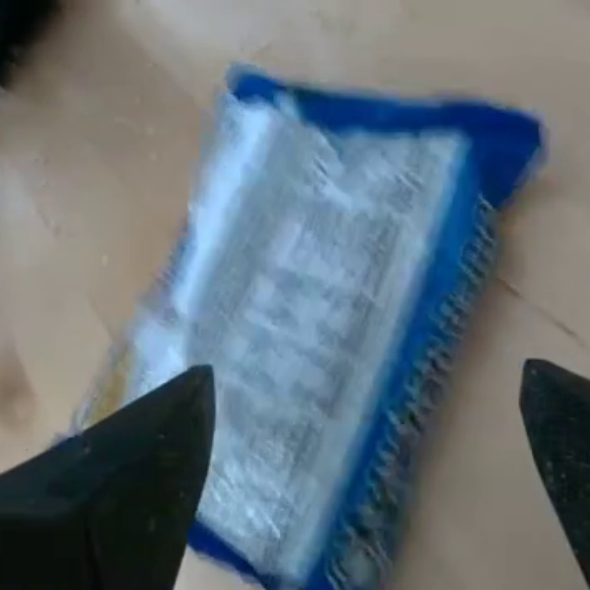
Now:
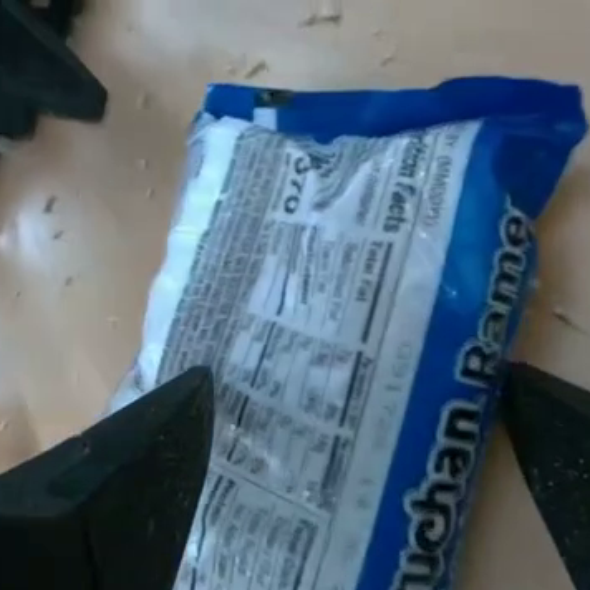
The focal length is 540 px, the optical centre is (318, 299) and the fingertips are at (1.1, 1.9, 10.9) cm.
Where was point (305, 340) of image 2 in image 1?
[325, 291]
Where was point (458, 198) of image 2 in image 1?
[447, 190]
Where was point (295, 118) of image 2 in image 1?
[316, 111]
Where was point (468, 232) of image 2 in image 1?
[452, 217]
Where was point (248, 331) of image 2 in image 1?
[272, 279]
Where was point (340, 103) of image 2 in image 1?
[355, 105]
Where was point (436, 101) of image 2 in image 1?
[435, 117]
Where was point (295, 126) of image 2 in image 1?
[310, 117]
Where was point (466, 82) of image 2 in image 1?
[460, 108]
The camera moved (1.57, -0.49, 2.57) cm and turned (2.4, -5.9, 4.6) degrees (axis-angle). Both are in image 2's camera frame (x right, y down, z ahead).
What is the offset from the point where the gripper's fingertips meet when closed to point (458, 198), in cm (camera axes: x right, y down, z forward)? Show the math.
Match in image 1: (447, 190)
Lens distortion: small
Corrected for the turn = (447, 190) rotated by (-2.4, 5.9, -4.6) degrees = (498, 198)
Disparity in x = 498 - 458 = 40 px
Pixels from centre = 498 - 318 = 180 px
Depth = (focal length * move right - pixels from centre * move ahead) / disparity = (540 * 1.57 - 180 * 2.57) / 40 = (847.8 - 462.6) / 40 = 385.2 / 40 = 9.6 cm
Right of the camera = (x - centre x) * depth / focal length = (458 - 318) * 9.6 / 540 = 2.5 cm
Down from the camera = (y - centre y) * depth / focal length = (198 - 299) * 9.6 / 540 = -1.8 cm
Offset = (right, down, depth) - fingertips = (2.5, -1.8, 9.6) - (1.1, 1.9, 10.9) = (1.4, -3.7, -1.3) cm
Between the fingers? no
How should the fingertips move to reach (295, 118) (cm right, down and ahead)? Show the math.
Match in image 1: (316, 111)
Lens distortion: small
Corrected for the turn = (316, 111) rotated by (-2.4, 5.9, -4.6) degrees = (357, 134)
Disparity in x = 357 - 295 = 62 px
Pixels from centre = 357 - 318 = 39 px
Depth = (focal length * move right - pixels from centre * move ahead) / disparity = (540 * 1.57 - 39 * 2.57) / 62 = (847.8 - 100.23) / 62 = 747.57 / 62 = 12.1 cm
Right of the camera = (x - centre x) * depth / focal length = (295 - 318) * 12.1 / 540 = -0.5 cm
Down from the camera = (y - centre y) * depth / focal length = (118 - 299) * 12.1 / 540 = -4.1 cm
Offset = (right, down, depth) - fingertips = (-0.5, -4.1, 12.1) - (1.1, 1.9, 10.9) = (-1.6, -6.0, 1.2) cm
Between the fingers? no
